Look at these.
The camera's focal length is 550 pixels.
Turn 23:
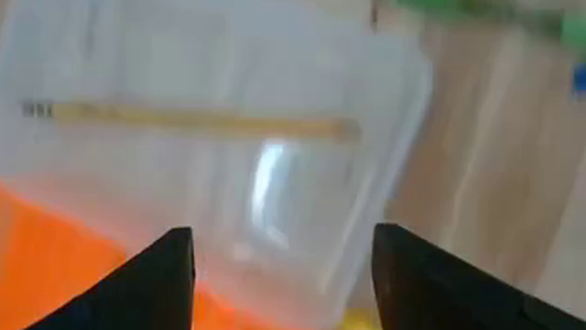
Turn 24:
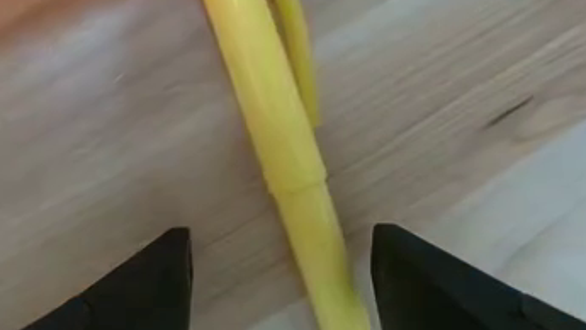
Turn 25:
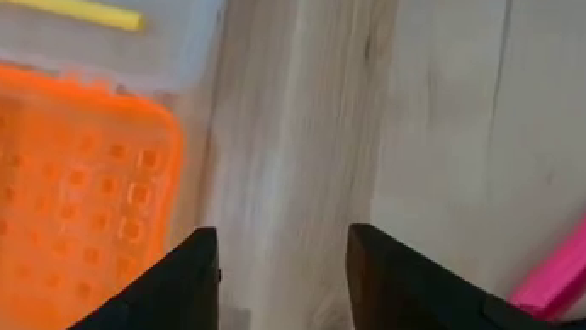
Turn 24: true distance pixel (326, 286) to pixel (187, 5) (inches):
2.5
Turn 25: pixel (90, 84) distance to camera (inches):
8.8
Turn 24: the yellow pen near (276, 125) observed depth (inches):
4.2
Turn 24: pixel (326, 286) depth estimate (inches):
4.4
